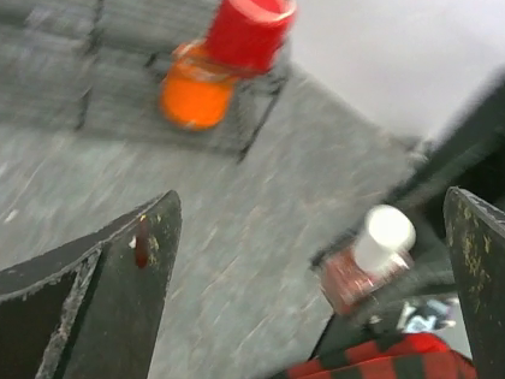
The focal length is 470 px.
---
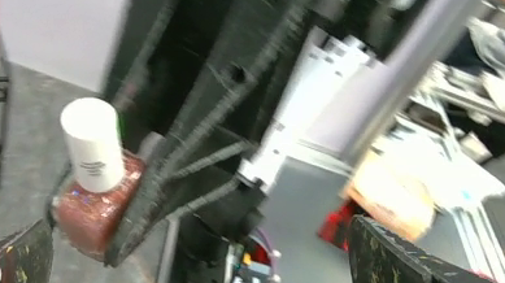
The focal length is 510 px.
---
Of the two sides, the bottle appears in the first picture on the right.
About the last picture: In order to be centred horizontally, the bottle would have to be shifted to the right.
